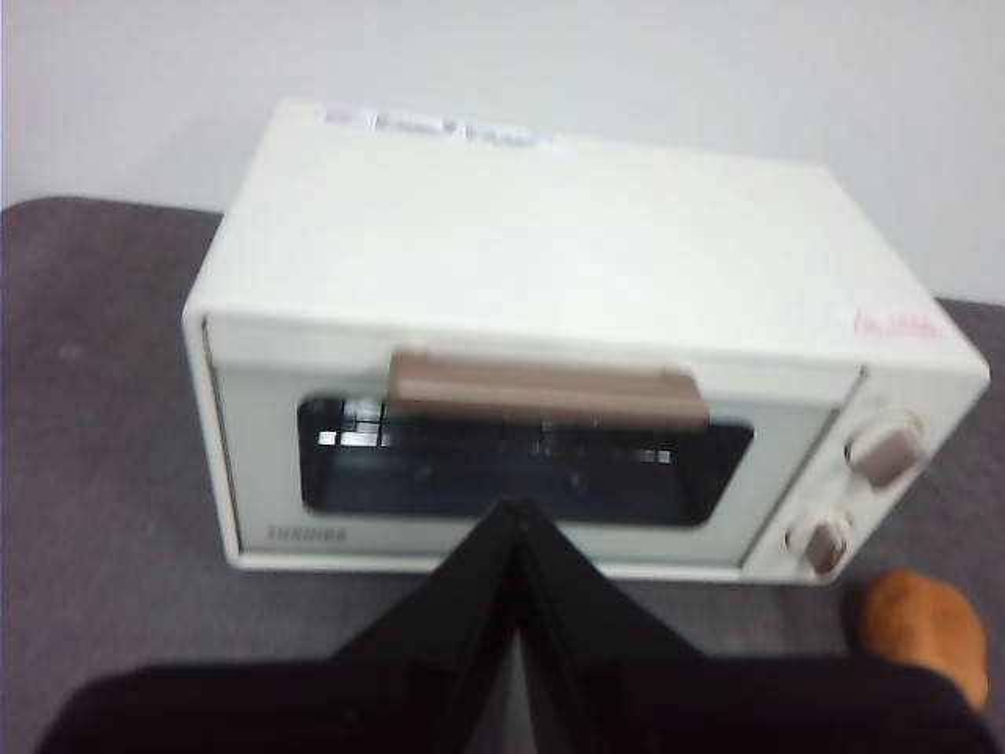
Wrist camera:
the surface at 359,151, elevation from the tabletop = 218mm
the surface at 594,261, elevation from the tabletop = 215mm
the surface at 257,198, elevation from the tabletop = 216mm
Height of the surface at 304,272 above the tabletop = 214mm
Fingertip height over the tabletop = 292mm
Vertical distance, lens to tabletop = 394mm
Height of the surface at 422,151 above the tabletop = 218mm
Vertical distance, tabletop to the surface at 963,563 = 0mm
